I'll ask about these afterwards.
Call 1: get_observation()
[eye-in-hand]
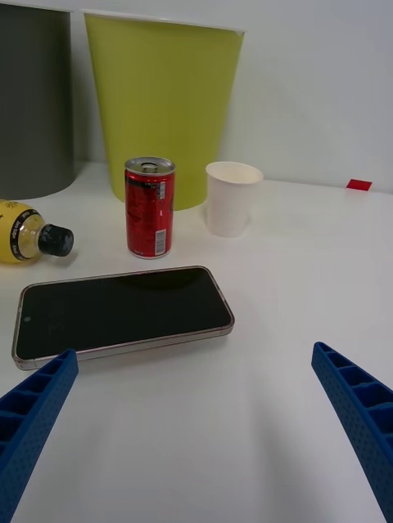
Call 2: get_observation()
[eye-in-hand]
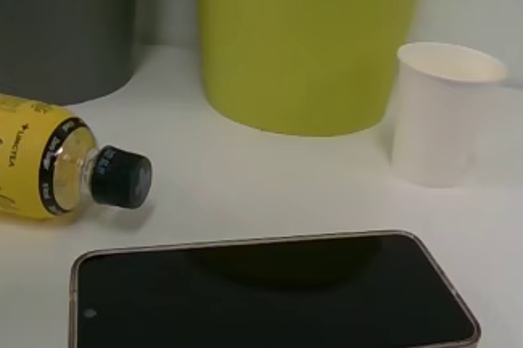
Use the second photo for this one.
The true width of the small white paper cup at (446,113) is 6.0 centimetres.
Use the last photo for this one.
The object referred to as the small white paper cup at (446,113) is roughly 9.9 centimetres long.
